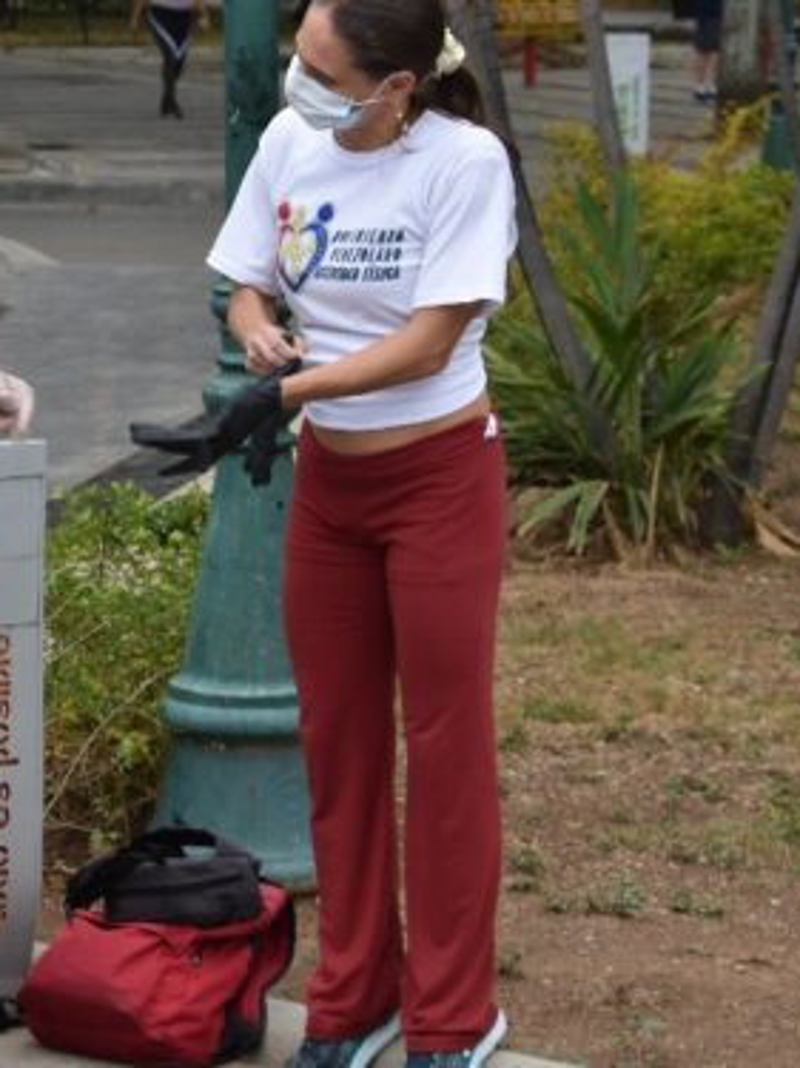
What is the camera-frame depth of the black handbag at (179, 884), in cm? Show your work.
Edges: (77, 871), (271, 882)
Real size across the view: about 34.0 cm
Apparent size = sqrt((271 - 77)^2 + (882 - 871)^2) = 194 px
Focal length: about 3170 px
Distance = focal length * real size / apparent size = 3170 * 34.0 / 194 = 555.6 cm
